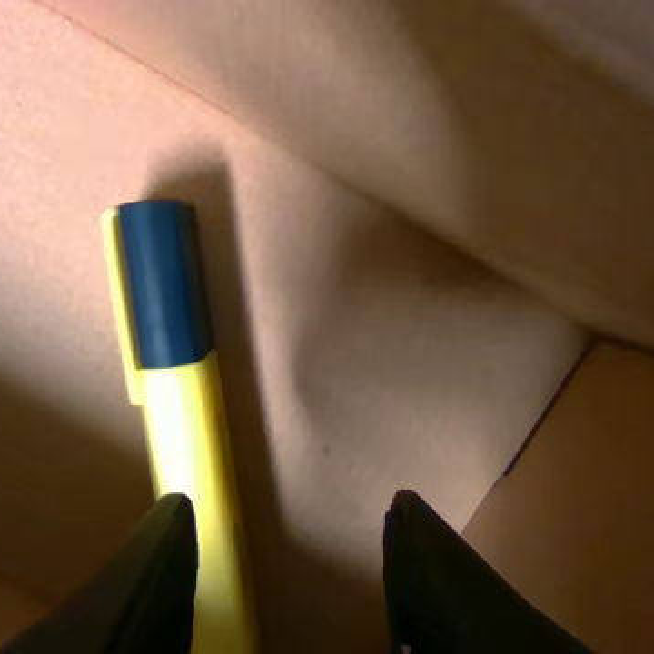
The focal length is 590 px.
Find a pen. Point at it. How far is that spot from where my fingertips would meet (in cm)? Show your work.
Where the fingertips would meet: pixel (285, 541), depth ≈ 9.5 cm
Pen: pixel (149, 227), depth ≈ 12.4 cm
Forward = object depth − fingertip depth = 12.4 − 9.5 = 2.9 cm
Right of the fingertips ≈ -2.9 cm
Down from the fingertips ≈ -5.5 cm
Distance = √(forward² + right² + down²) = √(2.9² + (-2.9)² + (-5.5)²) = 6.9 cm
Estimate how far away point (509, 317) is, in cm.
14.5
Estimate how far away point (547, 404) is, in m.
0.148
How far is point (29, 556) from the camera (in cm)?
15.2
